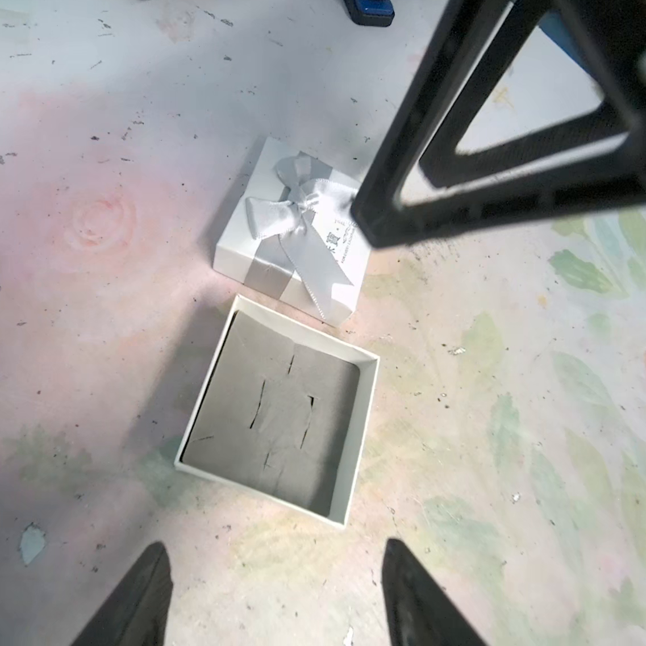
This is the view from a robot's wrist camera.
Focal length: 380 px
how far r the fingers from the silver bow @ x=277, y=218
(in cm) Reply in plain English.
14.0cm in a straight line.
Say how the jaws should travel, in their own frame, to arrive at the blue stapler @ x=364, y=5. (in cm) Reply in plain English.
6.7cm to the right, 16.2cm up and 29.6cm forward in the hand's frame.
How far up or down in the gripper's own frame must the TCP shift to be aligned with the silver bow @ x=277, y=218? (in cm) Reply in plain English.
The up/down offset of the silver bow @ x=277, y=218 from the tool axis, in the gripper's frame, is 4.8cm up.
